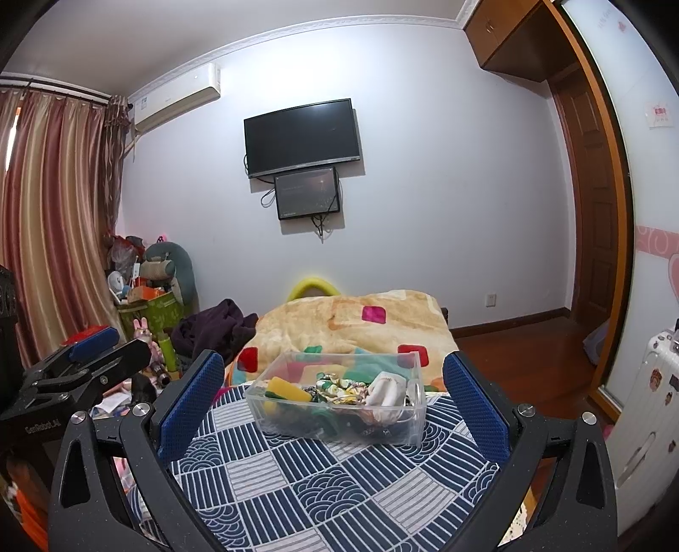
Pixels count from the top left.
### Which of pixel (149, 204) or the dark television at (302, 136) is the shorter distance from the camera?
the dark television at (302, 136)

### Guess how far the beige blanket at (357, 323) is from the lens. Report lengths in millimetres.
850 mm

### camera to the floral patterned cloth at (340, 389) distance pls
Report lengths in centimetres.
33.6 cm

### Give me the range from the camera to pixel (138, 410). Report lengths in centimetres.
6.5 cm

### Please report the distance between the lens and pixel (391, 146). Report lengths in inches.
58.1 in

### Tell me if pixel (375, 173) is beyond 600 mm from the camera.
yep

